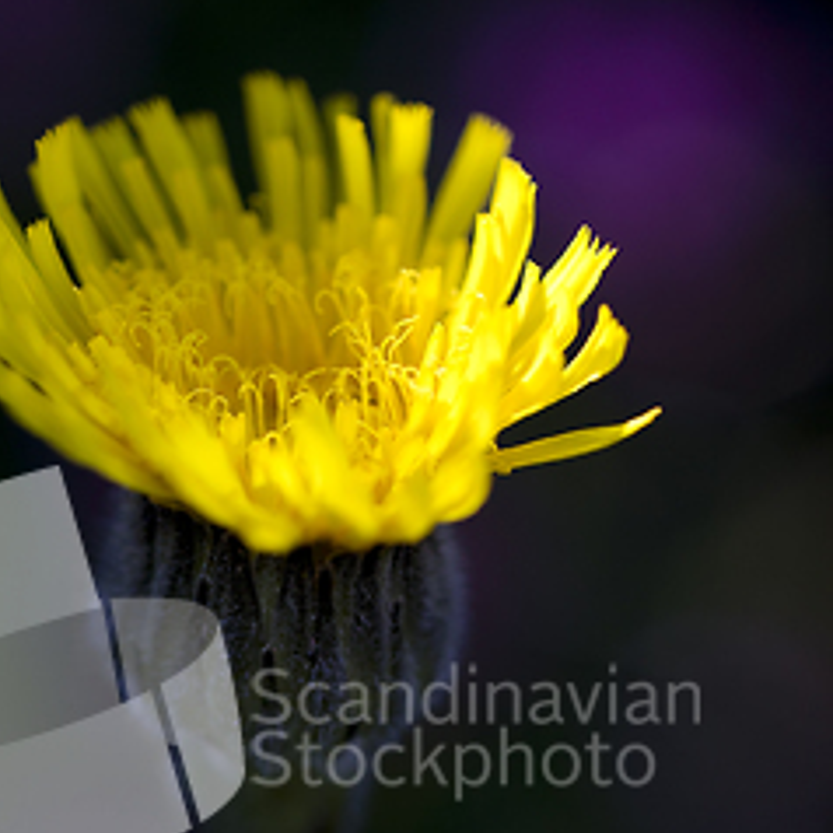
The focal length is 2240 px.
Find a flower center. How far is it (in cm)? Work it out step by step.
Location: (278, 330)
Edge pixels: (96, 320), (428, 334)
Span in the image = sqrt((428 - 96)^2 + (334 - 320)^2) = 332 px
Actual span ≈ 1.4 cm
Distance from the camera = focal length * actual span / span in the image = 2240 * 1.4 / 332 = 9.4 cm
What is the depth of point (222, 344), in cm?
9.7
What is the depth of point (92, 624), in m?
0.095
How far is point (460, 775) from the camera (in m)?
0.130
